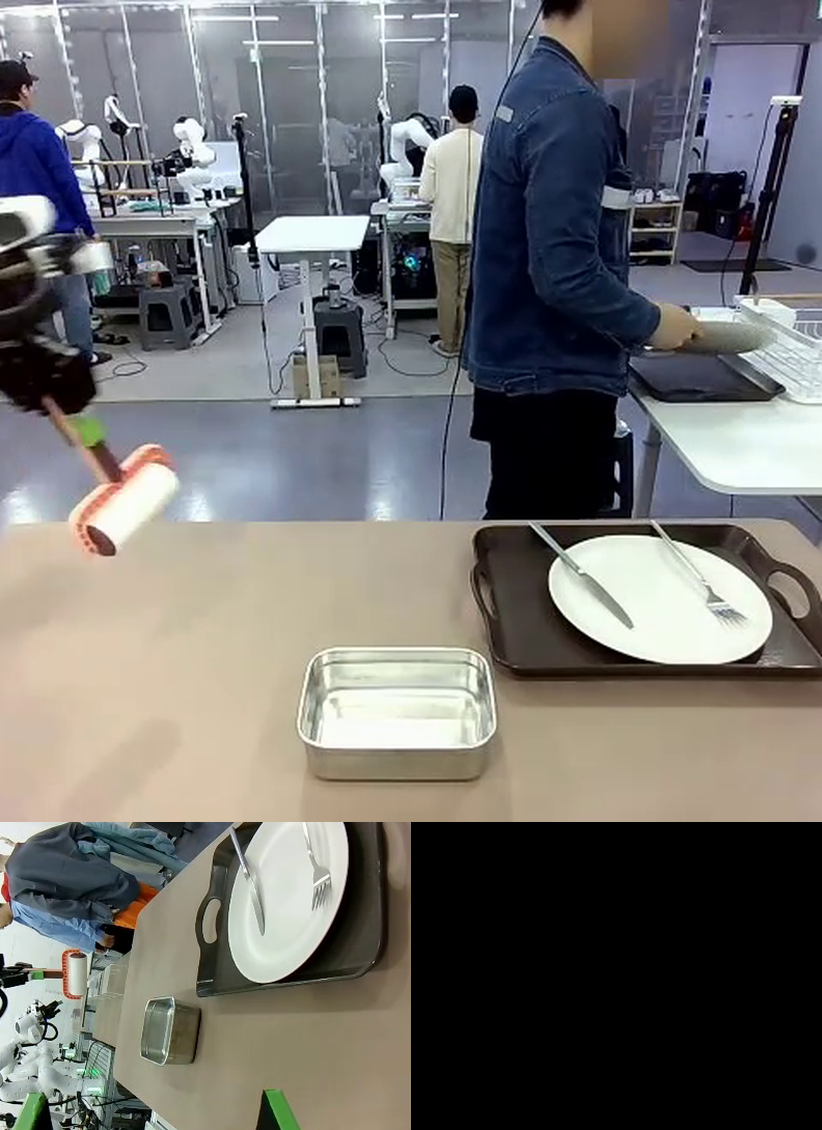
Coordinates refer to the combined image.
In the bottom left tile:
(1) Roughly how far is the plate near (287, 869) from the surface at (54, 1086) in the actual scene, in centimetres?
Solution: 195.3
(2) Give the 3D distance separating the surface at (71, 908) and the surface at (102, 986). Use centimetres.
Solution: 76.0
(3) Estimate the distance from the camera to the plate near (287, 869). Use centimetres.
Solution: 48.6
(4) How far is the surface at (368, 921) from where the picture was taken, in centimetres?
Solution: 35.6
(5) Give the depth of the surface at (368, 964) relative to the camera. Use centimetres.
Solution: 32.8
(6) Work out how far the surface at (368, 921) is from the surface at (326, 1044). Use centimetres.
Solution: 13.5
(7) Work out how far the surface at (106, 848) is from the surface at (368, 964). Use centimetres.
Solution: 195.2
